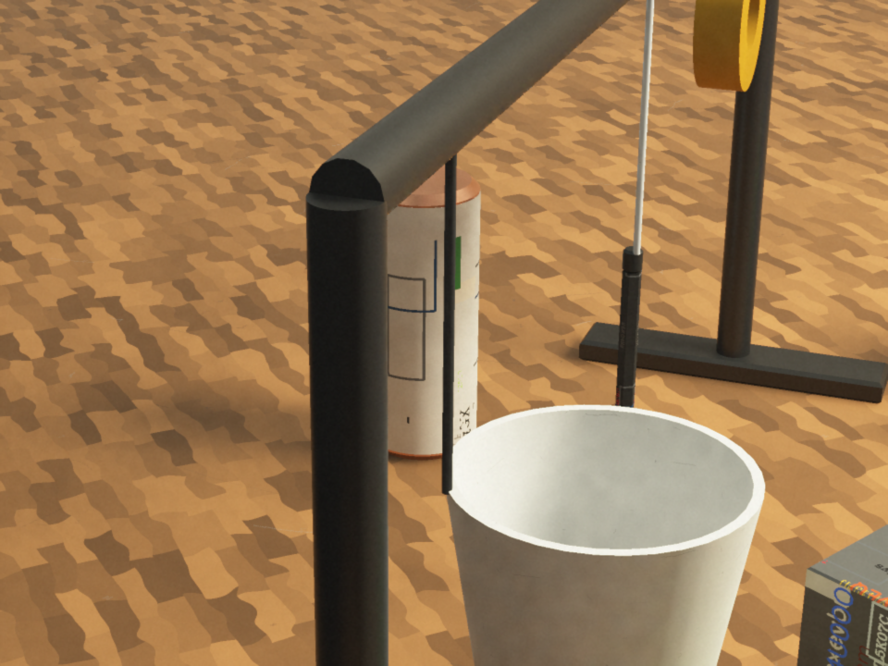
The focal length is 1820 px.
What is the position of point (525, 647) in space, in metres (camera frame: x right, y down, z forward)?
(0.022, 0.085, 0.493)

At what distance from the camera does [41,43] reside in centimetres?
158.8

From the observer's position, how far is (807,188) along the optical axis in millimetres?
1248

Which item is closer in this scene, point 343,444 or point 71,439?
point 343,444

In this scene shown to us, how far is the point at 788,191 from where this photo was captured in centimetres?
124.2

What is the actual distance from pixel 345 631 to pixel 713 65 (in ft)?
1.262

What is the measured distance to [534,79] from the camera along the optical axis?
1.621 feet

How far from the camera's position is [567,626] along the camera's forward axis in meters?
0.483

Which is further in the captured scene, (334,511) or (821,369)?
(821,369)

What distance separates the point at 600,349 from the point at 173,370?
0.227m

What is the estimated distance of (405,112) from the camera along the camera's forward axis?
425mm

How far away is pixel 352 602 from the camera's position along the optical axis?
1.399ft

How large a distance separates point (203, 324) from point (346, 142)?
1.131 ft

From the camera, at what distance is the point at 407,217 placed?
820mm

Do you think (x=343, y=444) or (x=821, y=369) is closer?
(x=343, y=444)

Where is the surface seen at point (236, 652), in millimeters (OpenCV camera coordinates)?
(-82, 126, 720)

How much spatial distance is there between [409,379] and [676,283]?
28.4 cm

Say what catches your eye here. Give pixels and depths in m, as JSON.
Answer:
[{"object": "can", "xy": [425, 316], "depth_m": 0.838}]
